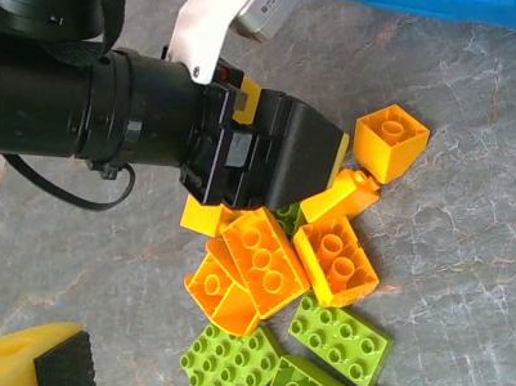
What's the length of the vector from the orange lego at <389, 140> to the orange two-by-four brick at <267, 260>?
around 10.4 cm
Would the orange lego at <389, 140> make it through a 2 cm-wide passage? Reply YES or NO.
NO
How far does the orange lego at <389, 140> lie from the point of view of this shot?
around 29.9 cm
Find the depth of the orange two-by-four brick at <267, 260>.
around 30.8 cm
